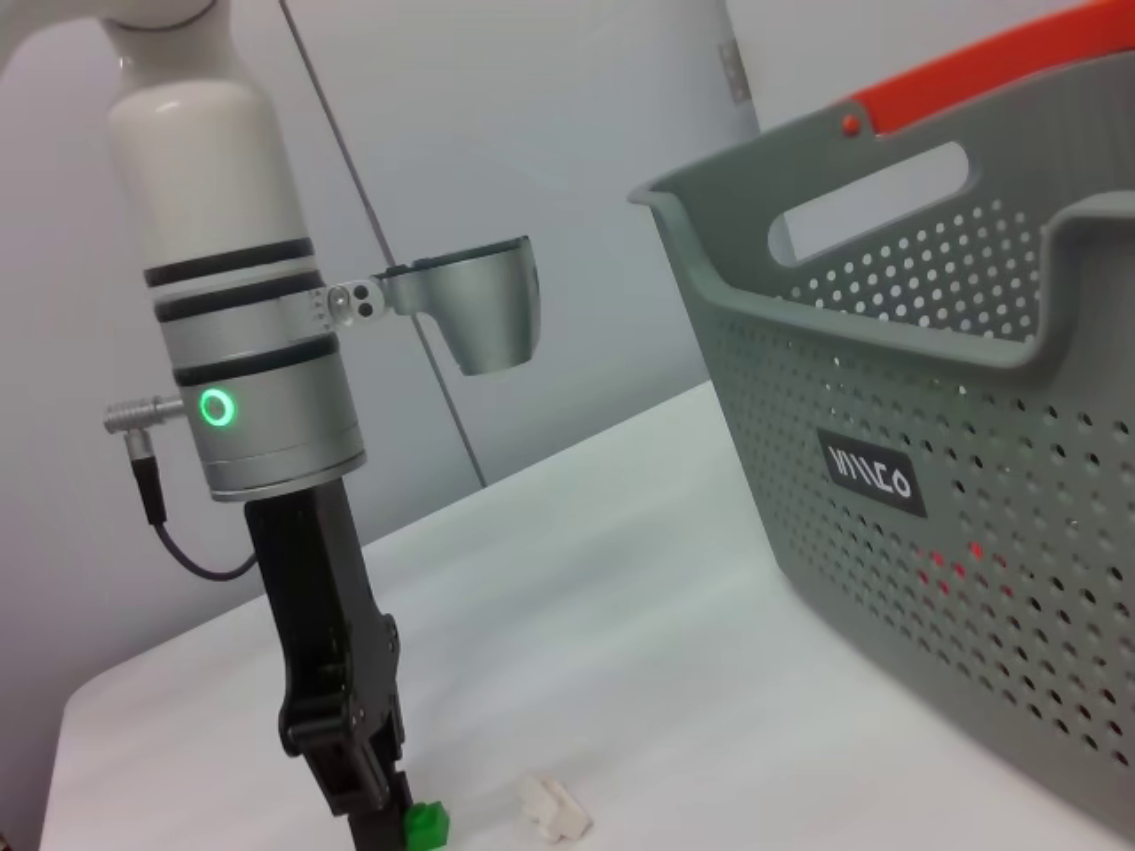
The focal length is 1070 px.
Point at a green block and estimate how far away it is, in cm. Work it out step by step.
Position in the image: (428, 819)
Edges: (405, 827), (449, 827)
Size in pixels = 449 - 405 = 44 px
True size ≈ 1.8 cm
Distance from the camera = focal length × true size / size in pixels = 1070 × 1.8 / 44 = 43.8 cm
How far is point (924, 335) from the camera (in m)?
0.279
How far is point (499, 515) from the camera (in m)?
0.724
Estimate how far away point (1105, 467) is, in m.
0.244
